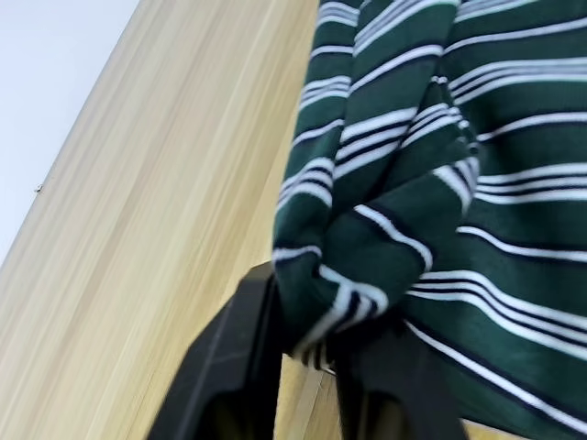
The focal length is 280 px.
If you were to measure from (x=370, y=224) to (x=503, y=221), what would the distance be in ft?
0.142

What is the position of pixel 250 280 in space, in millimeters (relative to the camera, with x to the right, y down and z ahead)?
(-12, 11, 69)

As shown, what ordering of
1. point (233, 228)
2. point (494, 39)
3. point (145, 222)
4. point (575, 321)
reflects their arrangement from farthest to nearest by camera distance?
point (145, 222) > point (233, 228) > point (494, 39) > point (575, 321)

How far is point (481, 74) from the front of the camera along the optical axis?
9.4cm

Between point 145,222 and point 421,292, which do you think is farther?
point 145,222

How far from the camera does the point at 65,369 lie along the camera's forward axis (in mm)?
240

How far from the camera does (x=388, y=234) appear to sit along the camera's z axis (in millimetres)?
67

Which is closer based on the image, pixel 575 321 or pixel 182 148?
pixel 575 321

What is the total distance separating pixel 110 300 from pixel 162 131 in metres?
0.178

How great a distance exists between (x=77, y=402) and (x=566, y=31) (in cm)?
35.0

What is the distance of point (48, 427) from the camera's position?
0.735ft

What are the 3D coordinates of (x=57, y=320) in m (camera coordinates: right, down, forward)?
(-0.247, 0.085, 0.284)

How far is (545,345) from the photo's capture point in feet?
0.219

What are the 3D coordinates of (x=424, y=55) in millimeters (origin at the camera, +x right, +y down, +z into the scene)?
(42, -60, 92)

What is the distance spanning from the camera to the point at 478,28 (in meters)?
0.098

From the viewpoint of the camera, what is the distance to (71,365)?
0.776ft

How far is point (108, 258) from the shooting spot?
0.267 meters

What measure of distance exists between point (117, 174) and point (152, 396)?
0.265 m

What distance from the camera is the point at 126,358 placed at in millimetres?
197

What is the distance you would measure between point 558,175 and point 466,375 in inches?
2.43

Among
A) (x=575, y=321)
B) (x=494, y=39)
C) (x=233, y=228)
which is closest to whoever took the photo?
(x=575, y=321)

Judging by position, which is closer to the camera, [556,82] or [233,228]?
[556,82]

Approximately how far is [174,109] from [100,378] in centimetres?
25.9
